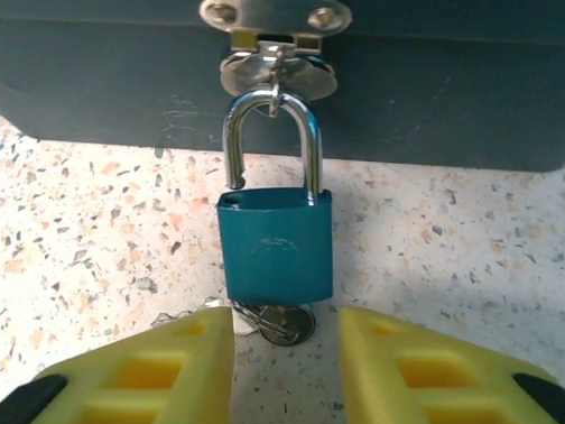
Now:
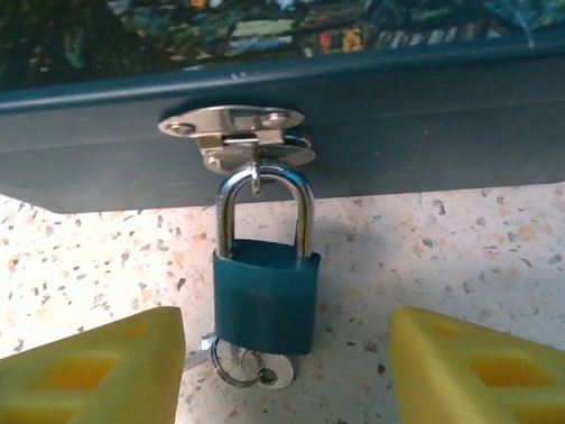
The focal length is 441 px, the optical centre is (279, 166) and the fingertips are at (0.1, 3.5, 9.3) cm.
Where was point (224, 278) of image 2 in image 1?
[231, 229]
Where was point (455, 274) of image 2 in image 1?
[462, 263]
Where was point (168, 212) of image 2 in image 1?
[169, 171]
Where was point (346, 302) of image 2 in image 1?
[352, 281]
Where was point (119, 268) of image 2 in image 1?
[107, 225]
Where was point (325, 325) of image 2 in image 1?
[329, 304]
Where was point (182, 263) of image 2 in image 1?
[178, 225]
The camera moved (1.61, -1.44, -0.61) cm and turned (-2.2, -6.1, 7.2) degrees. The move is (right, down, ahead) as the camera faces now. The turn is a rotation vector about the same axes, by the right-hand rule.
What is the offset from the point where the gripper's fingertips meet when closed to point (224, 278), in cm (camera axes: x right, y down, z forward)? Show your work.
Same point in image 1: (231, 229)
Lens distortion: small
Corrected for the turn = (231, 229) rotated by (2.2, 6.1, -7.2) degrees = (285, 214)
Disparity in y = 214 − 278 = -64 px
Pixels from centre = 214 − 166 = 48 px
Depth = (focal length × move down − pixels from centre × move ahead) / disparity = (441 × (-1.44) − 48 × (-0.61)) / (-64) = (-635.04 − (-29.28)) / (-64) = -605.76 / (-64) = 9.5 cm
Right of the camera = (x − centre x) × depth / focal length = (224 − 279) × 9.5 / 441 = -1.2 cm
Down from the camera = (y − centre y) × depth / focal length = (278 − 166) × 9.5 / 441 = 2.4 cm
Offset = (right, down, depth) − fingertips = (-1.2, 2.4, 9.5) − (0.1, 3.5, 9.3) = (-1.3, -1.1, 0.2) cm
Between the fingers? maybe
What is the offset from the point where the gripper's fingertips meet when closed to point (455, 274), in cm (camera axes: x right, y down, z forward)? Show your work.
Same point in image 1: (462, 263)
Lens distortion: small
Corrected for the turn = (462, 263) rotated by (2.2, 6.1, -7.2) degrees = (529, 222)
Disparity in x = 529 − 455 = 74 px
Pixels from centre = 529 − 279 = 250 px
Depth = (focal length × move right − pixels from centre × move ahead) / disparity = (441 × 1.61 − 250 × (-0.61)) / 74 = (710.01 − (-152.5)) / 74 = 862.51 / 74 = 11.7 cm
Right of the camera = (x − centre x) × depth / focal length = (455 − 279) × 11.7 / 441 = 4.7 cm
Down from the camera = (y − centre y) × depth / focal length = (274 − 166) × 11.7 / 441 = 2.9 cm
Offset = (right, down, depth) − fingertips = (4.7, 2.9, 11.7) − (0.1, 3.5, 9.3) = (4.6, -0.6, 2.4) cm
Between the fingers? no
